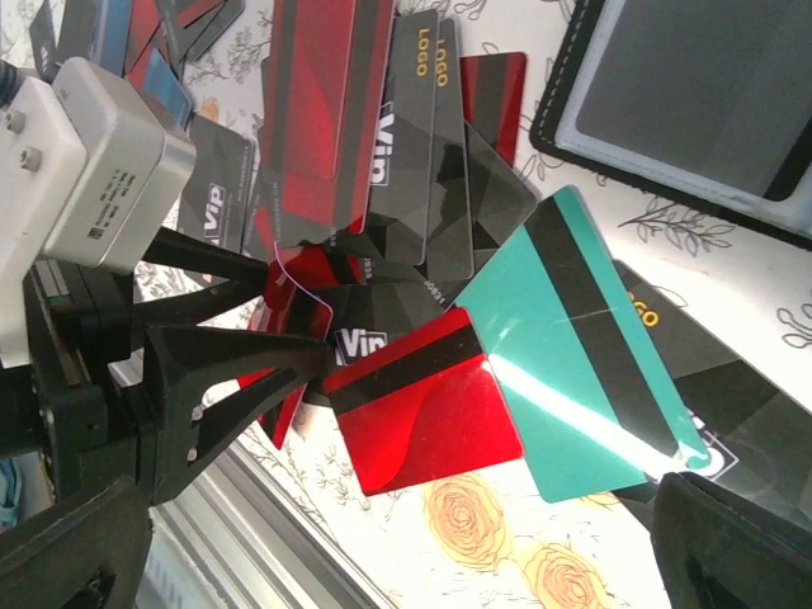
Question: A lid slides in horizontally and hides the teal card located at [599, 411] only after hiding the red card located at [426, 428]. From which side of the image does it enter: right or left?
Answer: left

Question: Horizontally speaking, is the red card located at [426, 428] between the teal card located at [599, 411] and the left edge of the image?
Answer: yes

